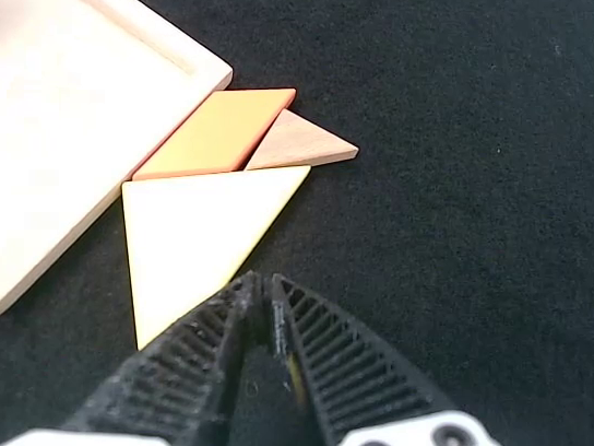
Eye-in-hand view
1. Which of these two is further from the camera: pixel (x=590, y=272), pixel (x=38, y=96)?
Pixel (x=590, y=272) is the more distant one.
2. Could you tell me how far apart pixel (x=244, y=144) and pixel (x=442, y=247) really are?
0.088 meters or so.
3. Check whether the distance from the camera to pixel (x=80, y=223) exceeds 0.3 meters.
no
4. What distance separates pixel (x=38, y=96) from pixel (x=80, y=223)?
I get 0.050 meters.
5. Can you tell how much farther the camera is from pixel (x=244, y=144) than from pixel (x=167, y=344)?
Estimated 0.088 meters.
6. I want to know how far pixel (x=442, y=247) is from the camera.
It's roughly 0.198 meters from the lens.
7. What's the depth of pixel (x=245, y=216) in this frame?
Looks like 0.177 meters.
